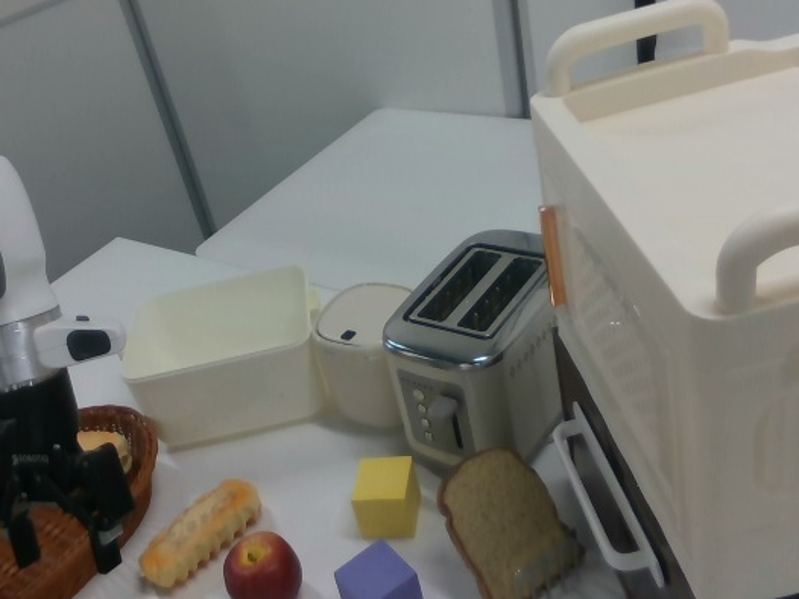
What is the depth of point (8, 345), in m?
0.69
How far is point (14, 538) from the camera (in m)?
0.78
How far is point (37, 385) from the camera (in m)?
0.74
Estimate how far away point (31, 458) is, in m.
0.74
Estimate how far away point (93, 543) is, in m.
0.73
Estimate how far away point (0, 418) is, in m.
0.71
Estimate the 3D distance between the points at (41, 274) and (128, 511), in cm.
19.9
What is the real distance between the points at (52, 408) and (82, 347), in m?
0.05
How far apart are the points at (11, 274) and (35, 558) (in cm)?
26.4
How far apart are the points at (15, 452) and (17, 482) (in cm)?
4.4
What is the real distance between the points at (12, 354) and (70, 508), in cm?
13.1
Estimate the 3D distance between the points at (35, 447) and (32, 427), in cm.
1.6
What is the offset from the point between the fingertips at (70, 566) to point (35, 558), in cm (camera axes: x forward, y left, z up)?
2.4, 3.7, -0.1
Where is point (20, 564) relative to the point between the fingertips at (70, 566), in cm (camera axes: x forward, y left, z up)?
1.2, 4.6, -0.2
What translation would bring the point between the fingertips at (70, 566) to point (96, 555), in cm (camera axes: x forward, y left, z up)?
-3.5, -3.1, 1.9
